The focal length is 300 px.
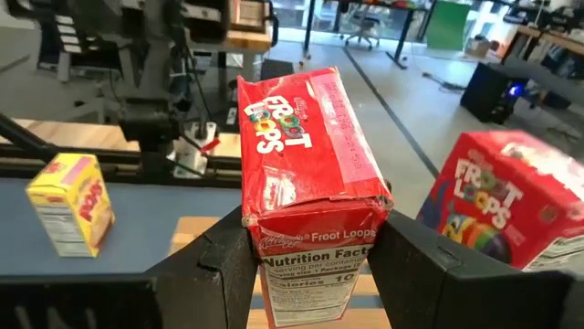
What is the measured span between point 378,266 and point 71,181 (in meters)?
0.379

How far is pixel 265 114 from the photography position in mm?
97

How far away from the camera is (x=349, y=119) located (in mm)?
94

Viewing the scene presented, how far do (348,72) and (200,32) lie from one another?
394.8cm

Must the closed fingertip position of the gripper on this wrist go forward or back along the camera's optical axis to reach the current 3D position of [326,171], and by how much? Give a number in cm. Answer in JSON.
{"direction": "back", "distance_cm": 2.9}

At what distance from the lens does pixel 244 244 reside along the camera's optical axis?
7.6cm

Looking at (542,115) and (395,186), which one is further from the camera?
(542,115)

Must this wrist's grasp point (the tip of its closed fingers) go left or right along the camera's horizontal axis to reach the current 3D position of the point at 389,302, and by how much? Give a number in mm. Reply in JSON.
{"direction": "right", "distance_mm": 18}

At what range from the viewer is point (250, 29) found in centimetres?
141.2

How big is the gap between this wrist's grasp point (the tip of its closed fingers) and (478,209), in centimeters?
12.1

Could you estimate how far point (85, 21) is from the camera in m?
0.252

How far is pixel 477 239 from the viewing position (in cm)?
17.6

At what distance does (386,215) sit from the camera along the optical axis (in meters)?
0.083

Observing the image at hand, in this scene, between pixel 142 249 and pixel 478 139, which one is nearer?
pixel 478 139

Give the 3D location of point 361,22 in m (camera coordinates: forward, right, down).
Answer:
(4.038, 0.979, -1.921)

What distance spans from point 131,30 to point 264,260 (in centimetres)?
27.2

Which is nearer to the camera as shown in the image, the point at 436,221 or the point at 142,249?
the point at 436,221

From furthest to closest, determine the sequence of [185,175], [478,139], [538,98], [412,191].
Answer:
[538,98] > [412,191] > [185,175] > [478,139]

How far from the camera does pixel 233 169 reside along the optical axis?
0.581 m

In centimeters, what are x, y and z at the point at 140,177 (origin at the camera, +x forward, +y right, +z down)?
(52.5, -26.9, 2.8)

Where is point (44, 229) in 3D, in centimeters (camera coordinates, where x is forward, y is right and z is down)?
(42.9, -36.3, 9.9)

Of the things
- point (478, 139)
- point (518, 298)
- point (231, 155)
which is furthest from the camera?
point (231, 155)

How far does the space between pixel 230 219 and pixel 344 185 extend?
0.034 m

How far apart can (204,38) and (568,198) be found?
31.9cm

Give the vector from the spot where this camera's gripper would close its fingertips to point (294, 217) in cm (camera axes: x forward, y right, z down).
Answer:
(-3.6, -1.0, -0.5)

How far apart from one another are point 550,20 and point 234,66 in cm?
308.3

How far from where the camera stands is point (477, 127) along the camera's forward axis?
3019 mm
